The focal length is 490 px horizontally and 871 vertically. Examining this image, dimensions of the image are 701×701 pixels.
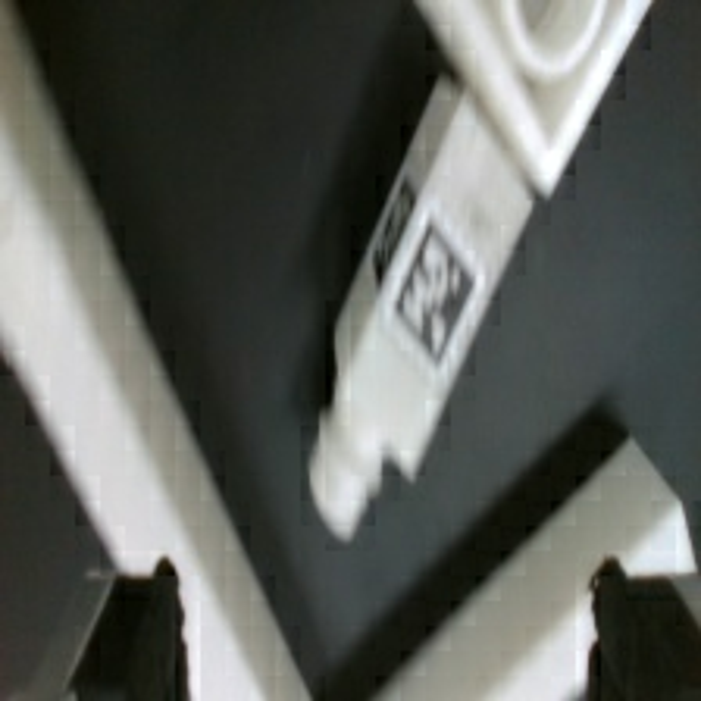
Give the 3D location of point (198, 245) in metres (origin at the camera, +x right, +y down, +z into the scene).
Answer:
(-0.054, -0.019, 0.170)

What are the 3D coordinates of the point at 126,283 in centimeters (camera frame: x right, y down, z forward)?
(-7.8, -1.2, 16.8)

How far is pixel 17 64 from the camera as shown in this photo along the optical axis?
148 mm

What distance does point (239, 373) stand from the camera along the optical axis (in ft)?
0.586

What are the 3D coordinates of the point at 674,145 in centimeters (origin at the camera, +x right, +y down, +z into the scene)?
(11.9, -4.2, 18.5)

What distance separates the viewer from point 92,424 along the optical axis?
5.95 inches

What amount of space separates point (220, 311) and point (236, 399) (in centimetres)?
1.9

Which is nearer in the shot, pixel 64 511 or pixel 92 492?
pixel 92 492

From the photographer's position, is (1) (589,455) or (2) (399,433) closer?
(2) (399,433)

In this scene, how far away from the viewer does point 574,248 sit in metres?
0.187

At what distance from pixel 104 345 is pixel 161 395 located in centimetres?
2.3

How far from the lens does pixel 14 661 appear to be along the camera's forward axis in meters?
0.189

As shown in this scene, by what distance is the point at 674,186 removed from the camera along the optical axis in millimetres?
188

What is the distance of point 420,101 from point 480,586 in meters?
0.116

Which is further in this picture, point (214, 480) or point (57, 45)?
point (214, 480)

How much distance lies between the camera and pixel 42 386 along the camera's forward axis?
147 mm

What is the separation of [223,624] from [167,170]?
0.287 feet

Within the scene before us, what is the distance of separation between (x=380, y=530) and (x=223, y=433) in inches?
2.53

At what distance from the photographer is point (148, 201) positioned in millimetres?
165

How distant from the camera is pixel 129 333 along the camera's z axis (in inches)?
6.48
